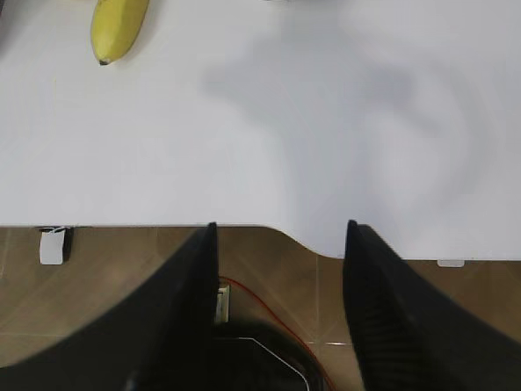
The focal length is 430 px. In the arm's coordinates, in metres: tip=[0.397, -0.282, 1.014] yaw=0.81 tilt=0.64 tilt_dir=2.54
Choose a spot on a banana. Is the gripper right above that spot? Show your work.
Banana: pixel (122, 14)
Spot straight below the gripper: (307, 252)
Gap right in the image ≈ -0.146 m
Gap up in the image ≈ 0.192 m
Image right, in the arm's axes = (cos(yaw), sin(yaw)) = (cos(0.81), sin(0.81)) = (0.689, 0.724)
Image up, in the arm's axes = (-sin(yaw), cos(yaw)) = (-0.724, 0.689)
Move = gap right * image right + gap up * image up = -0.146 * (0.689, 0.724) + 0.192 * (-0.724, 0.689) = (-0.240, 0.027) m
New position = tip + move = (0.397, -0.282) + (-0.240, 0.027) = (0.157, -0.255) m
Length of the move = sqrt((-0.240)^2 + 0.027^2) = 0.242 m
Lined up (within 0.02 m)? 0.242 >= 0.02, so no
